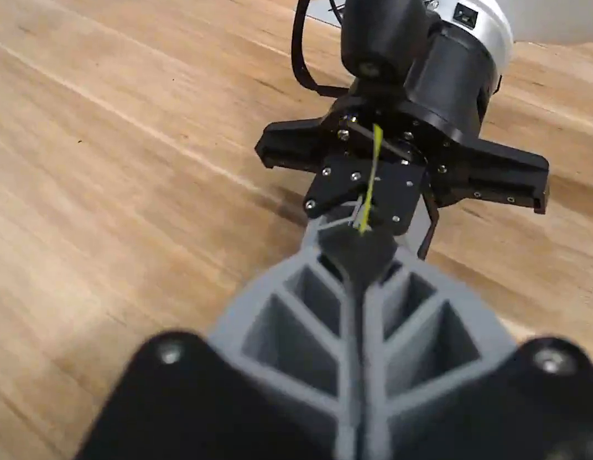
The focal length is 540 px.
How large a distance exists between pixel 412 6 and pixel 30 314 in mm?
213

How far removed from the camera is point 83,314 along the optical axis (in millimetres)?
254

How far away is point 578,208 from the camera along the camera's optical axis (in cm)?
34.9

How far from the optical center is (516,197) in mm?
232

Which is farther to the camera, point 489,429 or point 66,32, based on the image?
point 66,32

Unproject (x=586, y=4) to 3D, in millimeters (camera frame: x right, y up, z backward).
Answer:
(152, 113, -248)

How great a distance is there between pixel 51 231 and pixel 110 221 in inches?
1.18

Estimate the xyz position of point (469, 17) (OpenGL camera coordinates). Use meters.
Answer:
(0.088, 0.105, -0.253)

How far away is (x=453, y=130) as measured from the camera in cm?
22.6

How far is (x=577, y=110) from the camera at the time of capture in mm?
461

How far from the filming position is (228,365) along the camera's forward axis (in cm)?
8.0

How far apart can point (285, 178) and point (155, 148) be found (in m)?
0.09

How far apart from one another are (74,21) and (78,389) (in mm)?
368

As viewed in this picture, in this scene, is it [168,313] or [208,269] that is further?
[208,269]

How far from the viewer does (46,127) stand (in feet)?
1.15

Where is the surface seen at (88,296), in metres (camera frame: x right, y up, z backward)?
(-0.096, -0.032, -0.260)

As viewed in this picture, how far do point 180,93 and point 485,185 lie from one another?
25.4cm

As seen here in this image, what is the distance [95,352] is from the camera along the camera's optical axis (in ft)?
0.79

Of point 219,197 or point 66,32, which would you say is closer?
point 219,197

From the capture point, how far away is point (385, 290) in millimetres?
98

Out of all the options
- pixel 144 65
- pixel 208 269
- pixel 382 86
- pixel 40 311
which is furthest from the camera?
pixel 144 65

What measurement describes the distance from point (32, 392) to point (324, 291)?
0.17m

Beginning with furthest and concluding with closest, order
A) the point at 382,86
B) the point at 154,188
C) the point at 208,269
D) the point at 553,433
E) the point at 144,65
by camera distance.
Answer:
the point at 144,65 → the point at 154,188 → the point at 208,269 → the point at 382,86 → the point at 553,433
